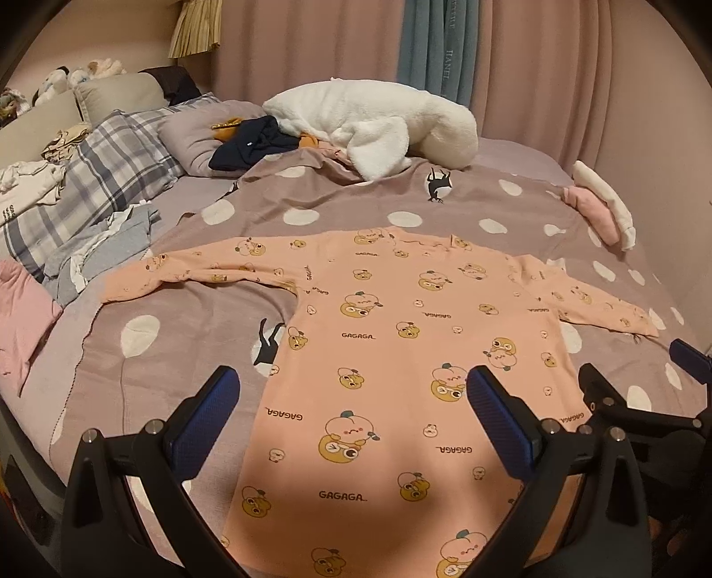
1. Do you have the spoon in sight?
Nope
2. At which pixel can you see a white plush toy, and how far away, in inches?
<374, 120>, 20 inches
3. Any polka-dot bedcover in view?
Yep
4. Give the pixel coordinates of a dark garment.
<254, 142>
